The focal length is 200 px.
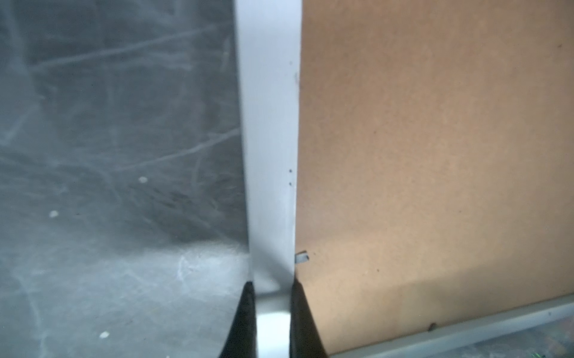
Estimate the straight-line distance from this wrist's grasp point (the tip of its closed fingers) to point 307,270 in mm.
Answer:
29

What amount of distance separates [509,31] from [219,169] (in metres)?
0.137

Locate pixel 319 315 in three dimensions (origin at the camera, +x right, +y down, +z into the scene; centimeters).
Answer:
(2.8, 8.2, 12.9)

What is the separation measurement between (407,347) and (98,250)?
0.657ft

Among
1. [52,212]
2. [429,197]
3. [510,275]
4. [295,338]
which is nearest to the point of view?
[295,338]

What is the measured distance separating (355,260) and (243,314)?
0.243ft

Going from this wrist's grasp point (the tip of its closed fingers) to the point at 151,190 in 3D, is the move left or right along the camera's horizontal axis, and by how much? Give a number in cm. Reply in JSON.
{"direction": "left", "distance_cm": 5.5}

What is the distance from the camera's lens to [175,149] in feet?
0.278

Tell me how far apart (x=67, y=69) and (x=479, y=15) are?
6.24 inches

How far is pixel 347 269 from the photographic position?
11.9 cm

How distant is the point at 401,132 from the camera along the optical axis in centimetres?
9.3

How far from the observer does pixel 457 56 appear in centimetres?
8.6

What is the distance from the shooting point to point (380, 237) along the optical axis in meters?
0.113

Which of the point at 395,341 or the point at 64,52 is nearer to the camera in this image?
the point at 64,52

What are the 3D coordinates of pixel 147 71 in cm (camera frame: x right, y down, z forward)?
(-4.7, -3.8, 7.4)

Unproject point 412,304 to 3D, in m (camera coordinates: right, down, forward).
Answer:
(0.092, 0.079, 0.135)

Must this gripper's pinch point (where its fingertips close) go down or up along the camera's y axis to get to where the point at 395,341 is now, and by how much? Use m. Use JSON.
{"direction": "down", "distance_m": 0.058}

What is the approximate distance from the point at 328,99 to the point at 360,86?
0.047 ft

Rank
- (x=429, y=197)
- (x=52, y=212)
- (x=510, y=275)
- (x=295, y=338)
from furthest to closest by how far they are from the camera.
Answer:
1. (x=510, y=275)
2. (x=429, y=197)
3. (x=52, y=212)
4. (x=295, y=338)

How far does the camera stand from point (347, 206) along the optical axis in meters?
0.104

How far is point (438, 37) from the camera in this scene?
0.269ft

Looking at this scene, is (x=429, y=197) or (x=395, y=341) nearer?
(x=429, y=197)

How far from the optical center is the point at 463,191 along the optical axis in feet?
0.359

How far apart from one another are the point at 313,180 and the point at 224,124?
4.7 centimetres

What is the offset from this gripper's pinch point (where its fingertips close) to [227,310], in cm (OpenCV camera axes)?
(-2.9, 2.3, 2.8)

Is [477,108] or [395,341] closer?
[477,108]

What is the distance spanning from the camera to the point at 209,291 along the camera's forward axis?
0.376ft
